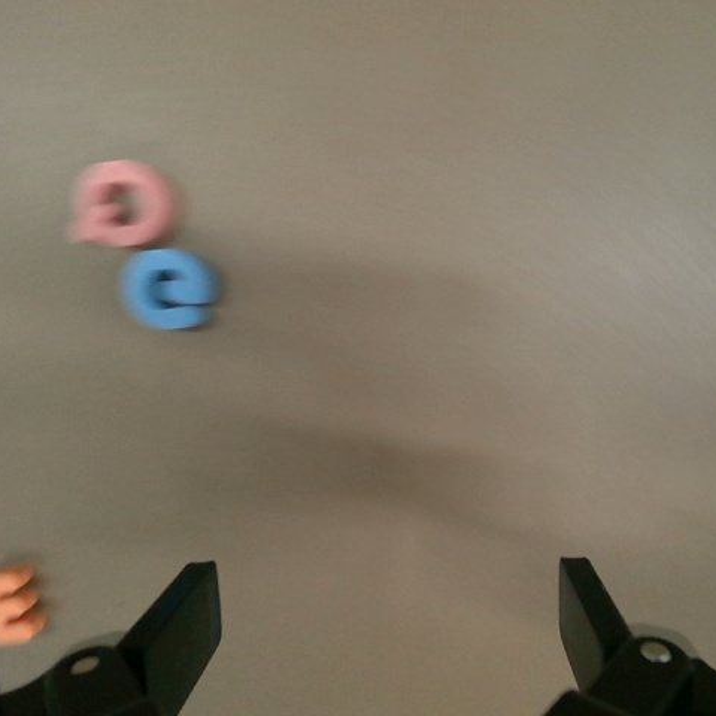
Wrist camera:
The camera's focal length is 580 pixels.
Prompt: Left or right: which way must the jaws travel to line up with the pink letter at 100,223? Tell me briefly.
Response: Left, I think.

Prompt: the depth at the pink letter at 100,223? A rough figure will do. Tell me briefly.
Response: Looks like 22 cm.

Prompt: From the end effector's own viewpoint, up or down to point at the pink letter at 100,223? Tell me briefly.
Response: Up, as the camera sees it.

